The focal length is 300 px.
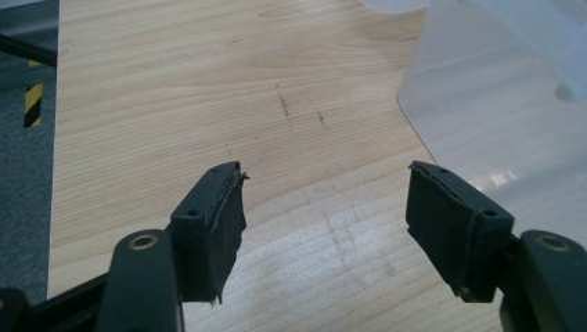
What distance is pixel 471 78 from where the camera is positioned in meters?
0.138

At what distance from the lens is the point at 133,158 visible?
7.38 inches

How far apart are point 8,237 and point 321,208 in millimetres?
975

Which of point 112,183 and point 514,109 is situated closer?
point 514,109

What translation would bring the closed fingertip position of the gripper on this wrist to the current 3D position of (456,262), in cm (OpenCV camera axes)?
(3.2, 1.8, -3.6)

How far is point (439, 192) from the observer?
84mm

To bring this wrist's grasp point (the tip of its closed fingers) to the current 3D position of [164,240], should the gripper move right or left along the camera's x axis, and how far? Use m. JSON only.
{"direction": "left", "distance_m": 0.039}

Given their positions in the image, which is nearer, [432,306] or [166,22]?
[432,306]

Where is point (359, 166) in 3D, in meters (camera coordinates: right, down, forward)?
(0.040, 0.001, 0.183)

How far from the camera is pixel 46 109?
3.151 ft

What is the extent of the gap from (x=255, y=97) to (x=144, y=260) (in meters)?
0.164

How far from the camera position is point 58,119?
7.94 inches

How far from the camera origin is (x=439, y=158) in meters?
0.180

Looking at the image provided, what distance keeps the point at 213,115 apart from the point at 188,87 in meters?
0.033

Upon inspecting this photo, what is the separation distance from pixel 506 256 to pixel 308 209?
0.110m

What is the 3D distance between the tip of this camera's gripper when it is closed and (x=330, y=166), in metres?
0.071

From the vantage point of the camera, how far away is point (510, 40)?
11.2 cm

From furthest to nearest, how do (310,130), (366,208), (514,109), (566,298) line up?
(310,130), (366,208), (514,109), (566,298)

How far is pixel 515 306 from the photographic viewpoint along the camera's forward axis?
6.3 cm

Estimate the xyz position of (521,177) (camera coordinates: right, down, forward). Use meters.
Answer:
(0.108, 0.006, 0.142)

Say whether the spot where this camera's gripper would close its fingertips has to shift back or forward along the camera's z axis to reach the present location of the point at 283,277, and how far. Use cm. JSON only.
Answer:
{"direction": "forward", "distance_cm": 3.9}

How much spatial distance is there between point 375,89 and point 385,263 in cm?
12.0

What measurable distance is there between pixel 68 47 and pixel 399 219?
275 mm

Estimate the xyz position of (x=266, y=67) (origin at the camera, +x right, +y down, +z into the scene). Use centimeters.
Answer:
(-2.1, -7.3, 22.4)

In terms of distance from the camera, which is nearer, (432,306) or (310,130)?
(432,306)

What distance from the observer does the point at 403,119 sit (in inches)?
7.86

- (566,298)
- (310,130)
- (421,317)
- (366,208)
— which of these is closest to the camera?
(566,298)
